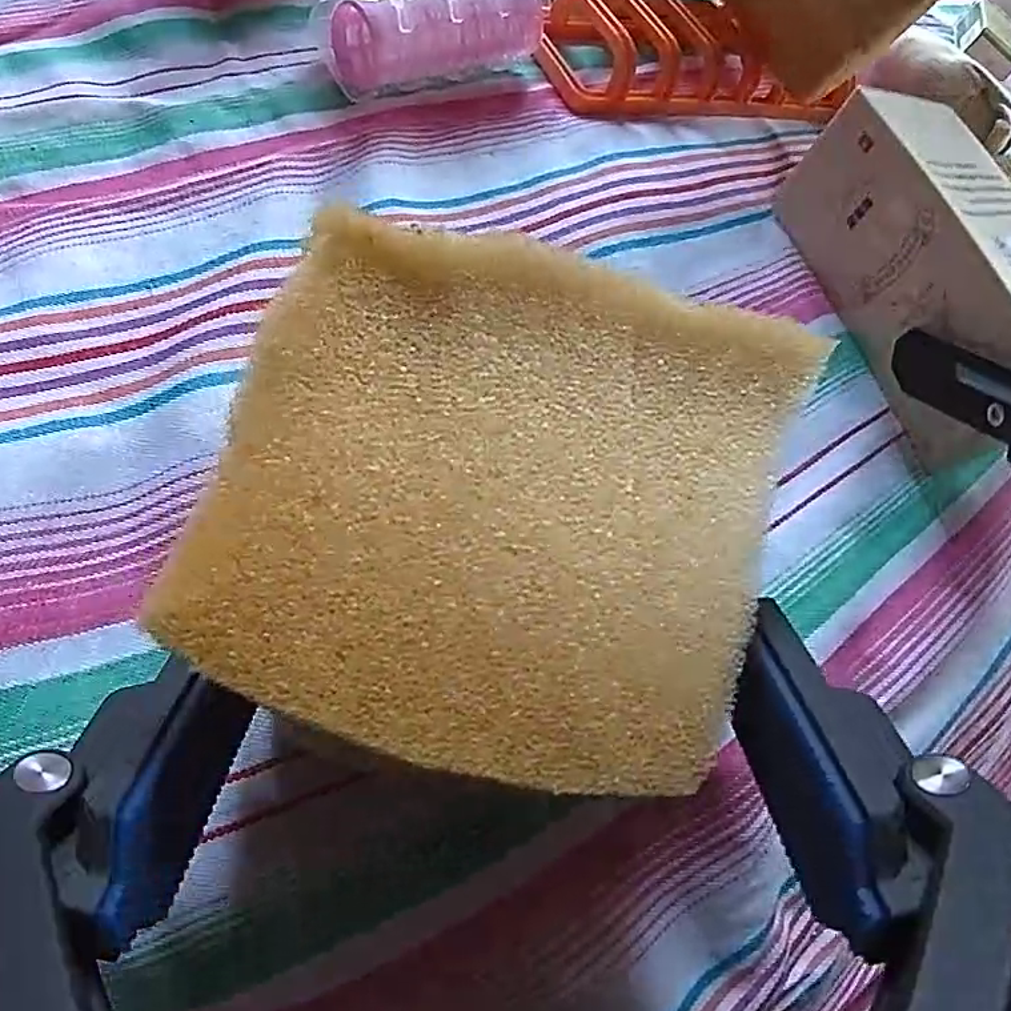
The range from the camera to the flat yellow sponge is 9.1 centimetres.
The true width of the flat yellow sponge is 6.6 centimetres.
